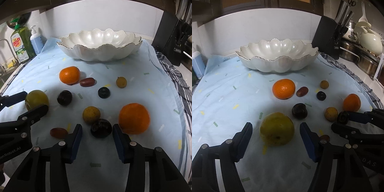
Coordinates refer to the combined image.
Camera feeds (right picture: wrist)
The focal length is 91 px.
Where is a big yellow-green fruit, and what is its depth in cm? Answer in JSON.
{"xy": [277, 128], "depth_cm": 10.4}
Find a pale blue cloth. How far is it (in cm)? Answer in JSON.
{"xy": [225, 96], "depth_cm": 20.4}
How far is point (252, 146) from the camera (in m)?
0.123
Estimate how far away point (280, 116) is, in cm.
11.5
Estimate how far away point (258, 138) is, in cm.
13.3
